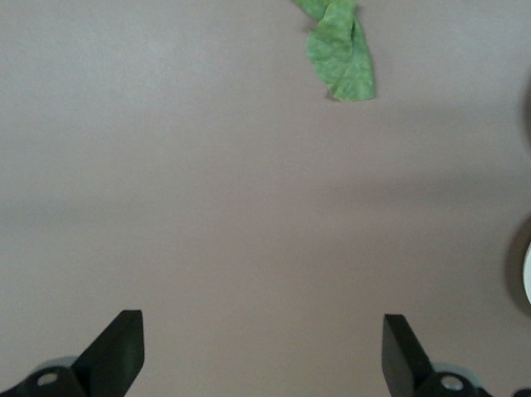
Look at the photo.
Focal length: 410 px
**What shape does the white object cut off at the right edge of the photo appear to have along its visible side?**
Its visible side is curved, like part of a circle.

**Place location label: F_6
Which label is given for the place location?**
The place location label is F_6.

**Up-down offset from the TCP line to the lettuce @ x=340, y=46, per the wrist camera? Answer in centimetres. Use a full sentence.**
In the gripper's frame, the lettuce @ x=340, y=46 sits relative to its pointing line, up or down, at 18.9 cm up.

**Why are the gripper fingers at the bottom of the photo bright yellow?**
The gripper fingers aren't yellow; they are black.

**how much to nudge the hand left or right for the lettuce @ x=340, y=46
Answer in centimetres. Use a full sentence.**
The lateral move that lines the hand up with the lettuce @ x=340, y=46 is 6.8 cm to the right.

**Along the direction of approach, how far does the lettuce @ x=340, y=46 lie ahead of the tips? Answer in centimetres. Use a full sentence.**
Ignoring sideways offset, the lettuce @ x=340, y=46 is ahead of the fingertips along the tool axis by 32.4 cm.

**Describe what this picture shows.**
A leafy green piece lies on a plain greyish-beige surface, with two black gripper fingers at the bottom and part of a white rounded object at the right edge.

